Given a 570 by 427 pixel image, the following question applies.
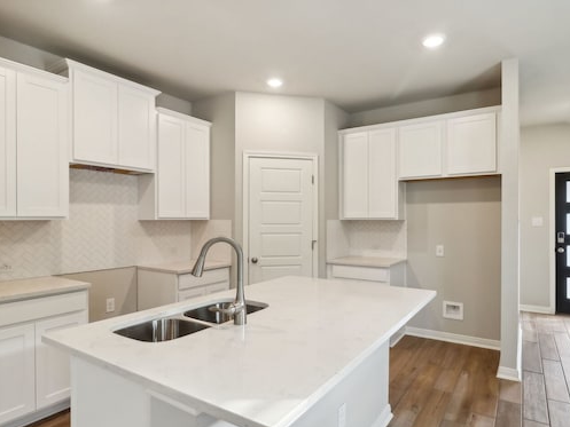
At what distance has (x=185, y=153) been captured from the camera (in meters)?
3.77

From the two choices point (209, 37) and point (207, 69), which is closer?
point (209, 37)

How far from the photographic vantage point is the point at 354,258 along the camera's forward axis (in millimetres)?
4316

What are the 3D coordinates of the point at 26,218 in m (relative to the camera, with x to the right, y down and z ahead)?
(-1.76, 0.03, 2.59)

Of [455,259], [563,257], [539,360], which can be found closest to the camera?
[539,360]

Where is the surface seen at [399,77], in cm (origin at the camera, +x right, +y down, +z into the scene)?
(112, -132, 347)

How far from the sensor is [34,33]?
2774mm

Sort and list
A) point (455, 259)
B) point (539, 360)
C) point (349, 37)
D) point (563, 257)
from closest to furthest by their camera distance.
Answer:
point (349, 37) → point (539, 360) → point (455, 259) → point (563, 257)

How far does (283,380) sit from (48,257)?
2766mm

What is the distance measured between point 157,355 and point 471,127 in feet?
11.3

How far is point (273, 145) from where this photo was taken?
395cm

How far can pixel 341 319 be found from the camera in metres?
1.57

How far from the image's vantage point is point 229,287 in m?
3.92

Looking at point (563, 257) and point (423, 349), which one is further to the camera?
point (563, 257)

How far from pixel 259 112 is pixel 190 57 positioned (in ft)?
3.20

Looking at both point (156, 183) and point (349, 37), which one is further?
point (156, 183)

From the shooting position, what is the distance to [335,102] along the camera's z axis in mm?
4218

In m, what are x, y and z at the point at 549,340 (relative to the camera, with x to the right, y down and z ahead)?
(2.96, 1.42, 3.80)

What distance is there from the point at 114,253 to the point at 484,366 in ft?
11.8

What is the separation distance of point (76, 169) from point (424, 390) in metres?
3.43

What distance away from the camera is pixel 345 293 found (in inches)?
82.8

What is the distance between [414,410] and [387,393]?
323 mm

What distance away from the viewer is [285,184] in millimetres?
3937
